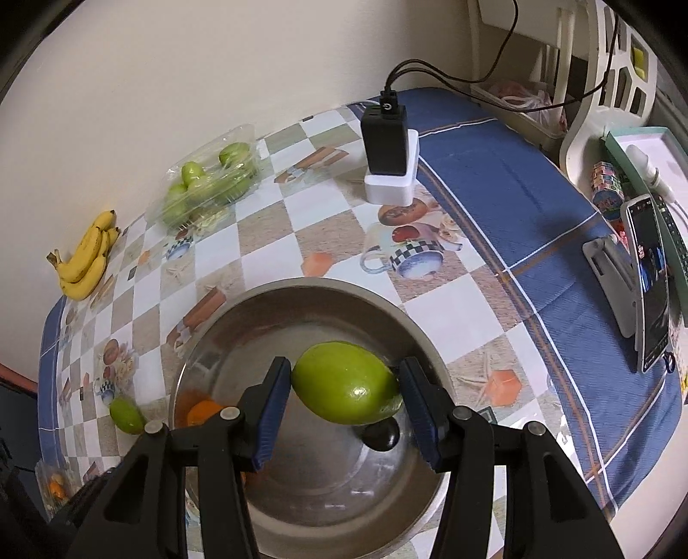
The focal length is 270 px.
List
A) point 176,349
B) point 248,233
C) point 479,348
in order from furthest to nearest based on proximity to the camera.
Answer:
point 248,233
point 176,349
point 479,348

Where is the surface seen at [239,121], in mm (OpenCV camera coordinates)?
(-176, -298, 353)

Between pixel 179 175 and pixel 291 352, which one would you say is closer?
pixel 291 352

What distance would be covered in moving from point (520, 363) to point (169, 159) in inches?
22.66

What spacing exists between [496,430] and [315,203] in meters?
0.278

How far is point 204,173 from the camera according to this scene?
350 millimetres

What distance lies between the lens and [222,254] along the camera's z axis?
0.287 metres

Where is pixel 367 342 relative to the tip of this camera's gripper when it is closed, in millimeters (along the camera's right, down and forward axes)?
(18, 0, 74)

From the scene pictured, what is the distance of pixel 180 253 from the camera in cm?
31.0

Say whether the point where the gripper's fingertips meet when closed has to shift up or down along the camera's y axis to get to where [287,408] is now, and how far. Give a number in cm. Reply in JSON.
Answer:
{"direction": "down", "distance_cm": 5.7}

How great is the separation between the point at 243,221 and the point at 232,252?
0.152 ft

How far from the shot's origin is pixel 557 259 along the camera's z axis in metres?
0.195

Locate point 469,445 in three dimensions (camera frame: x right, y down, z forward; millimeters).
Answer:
(36, 43, 61)

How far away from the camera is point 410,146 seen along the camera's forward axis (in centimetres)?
25.2

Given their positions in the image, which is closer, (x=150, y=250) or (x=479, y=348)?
(x=479, y=348)

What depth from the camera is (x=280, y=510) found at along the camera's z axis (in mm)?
161

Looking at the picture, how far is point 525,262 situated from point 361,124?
0.640 ft

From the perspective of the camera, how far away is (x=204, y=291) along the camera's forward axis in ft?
0.888

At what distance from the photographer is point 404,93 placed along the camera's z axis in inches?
14.86

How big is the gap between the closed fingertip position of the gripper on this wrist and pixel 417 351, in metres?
0.064

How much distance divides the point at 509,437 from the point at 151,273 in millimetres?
423

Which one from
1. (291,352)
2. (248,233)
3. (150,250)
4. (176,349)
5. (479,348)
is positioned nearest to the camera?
(479,348)

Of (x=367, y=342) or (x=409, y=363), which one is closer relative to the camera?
(x=409, y=363)

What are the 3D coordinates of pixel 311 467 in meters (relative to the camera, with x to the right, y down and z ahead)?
(-0.025, 0.135, 0.175)

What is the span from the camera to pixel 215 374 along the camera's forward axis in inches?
8.56

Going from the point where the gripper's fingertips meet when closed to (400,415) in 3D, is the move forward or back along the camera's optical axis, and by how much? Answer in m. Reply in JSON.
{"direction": "forward", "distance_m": 0.048}

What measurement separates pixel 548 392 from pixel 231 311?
276 mm
